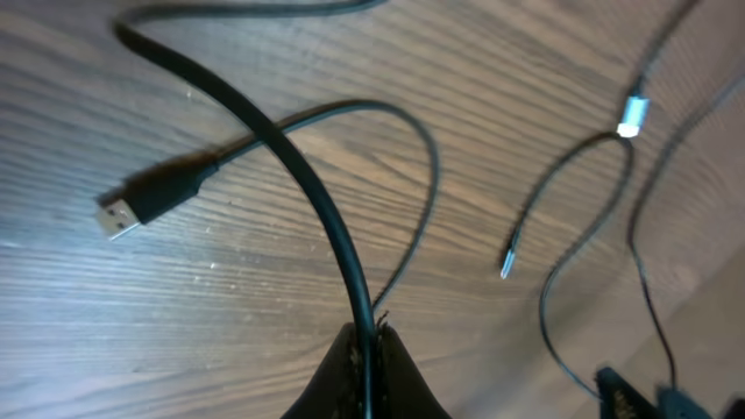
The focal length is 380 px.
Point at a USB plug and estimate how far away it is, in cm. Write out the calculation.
Pixel: (116, 215)
Edges: (100, 222), (214, 155)
Size in pixels = √((214 − 100)² + (222 − 155)²) = 132 px
True size ≈ 5.4 cm
Distance = focal length × true size ÷ size in pixels = 380 × 5.4 ÷ 132 = 15.5 cm
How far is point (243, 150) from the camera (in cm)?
16.6
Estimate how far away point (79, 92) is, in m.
0.13
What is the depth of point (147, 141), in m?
0.15
